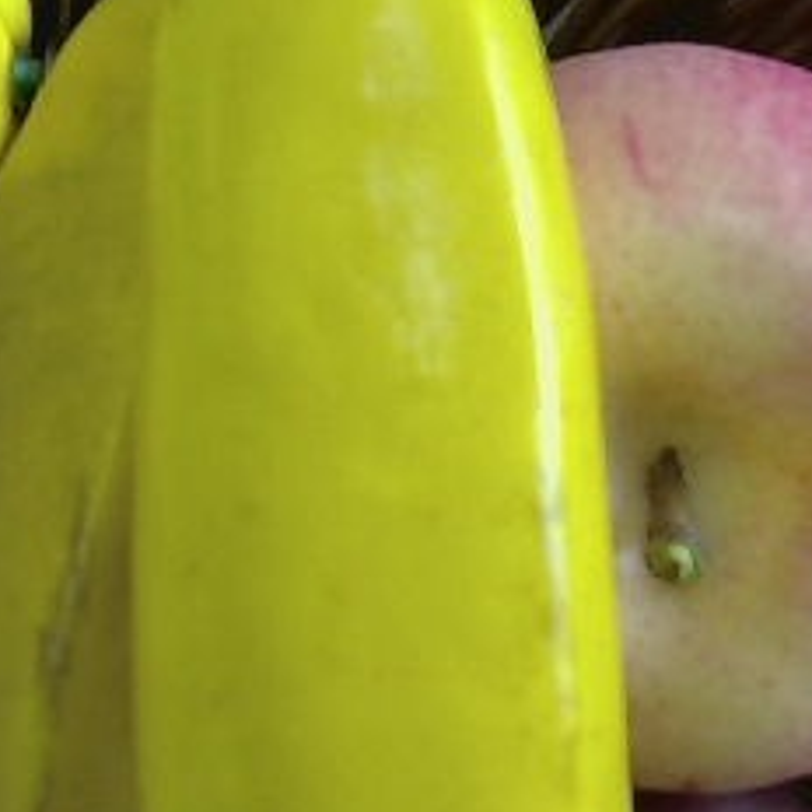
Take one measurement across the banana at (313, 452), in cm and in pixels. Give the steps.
Physical size: about 3.6 cm
Edge pixels: (137, 463), (598, 435)
Apparent size = sqrt((598 - 137)^2 + (463 - 435)^2) = 462 px
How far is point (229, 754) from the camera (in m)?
0.119
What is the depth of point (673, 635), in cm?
16.4
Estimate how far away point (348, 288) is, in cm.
12.0
